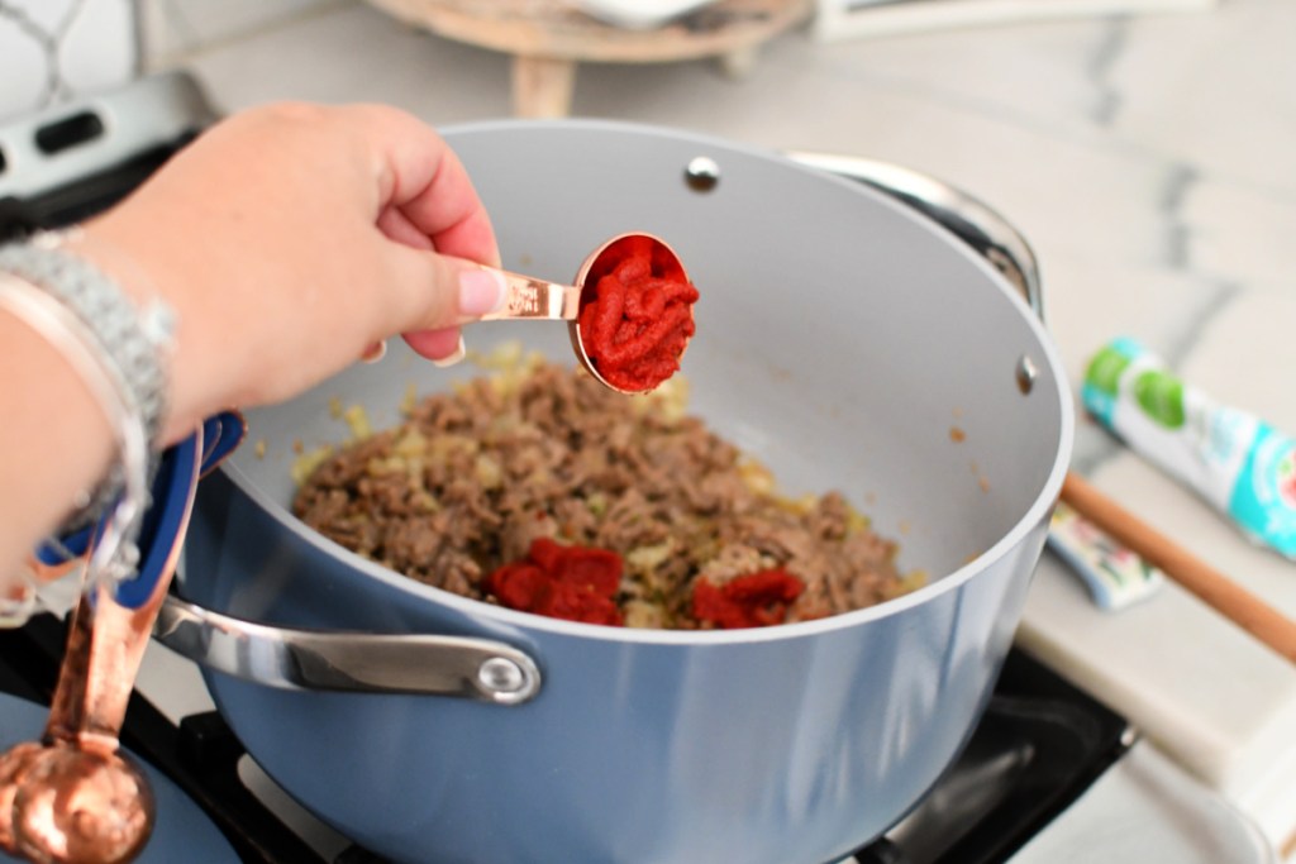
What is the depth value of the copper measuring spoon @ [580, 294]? I'd estimate 55.5 centimetres.
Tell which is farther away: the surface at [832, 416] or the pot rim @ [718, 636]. It would be the surface at [832, 416].
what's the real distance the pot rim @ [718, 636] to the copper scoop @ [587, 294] Around 12.6 centimetres, point to point.
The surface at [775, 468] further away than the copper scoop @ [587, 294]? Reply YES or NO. YES
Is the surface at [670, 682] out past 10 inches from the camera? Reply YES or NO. YES
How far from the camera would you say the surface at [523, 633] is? 48.4 centimetres from the camera.
